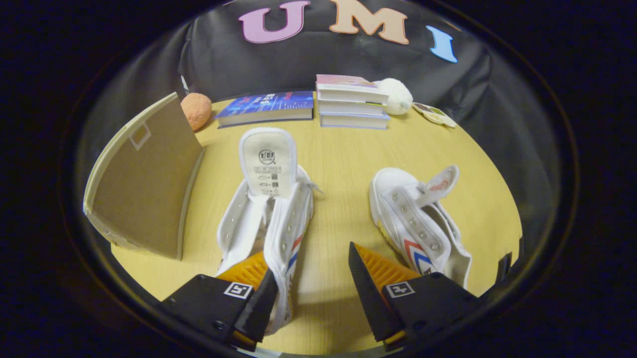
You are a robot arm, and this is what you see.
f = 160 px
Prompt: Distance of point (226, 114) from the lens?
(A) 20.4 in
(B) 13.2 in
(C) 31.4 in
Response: (B)

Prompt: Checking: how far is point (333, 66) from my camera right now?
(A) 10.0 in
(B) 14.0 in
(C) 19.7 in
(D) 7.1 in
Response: (C)

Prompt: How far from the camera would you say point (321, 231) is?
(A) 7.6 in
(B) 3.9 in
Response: (A)

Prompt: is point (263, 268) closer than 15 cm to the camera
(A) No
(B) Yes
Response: (B)

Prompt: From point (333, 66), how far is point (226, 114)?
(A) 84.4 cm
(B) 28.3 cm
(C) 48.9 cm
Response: (C)

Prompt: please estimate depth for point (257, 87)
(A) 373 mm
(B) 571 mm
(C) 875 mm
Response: (B)

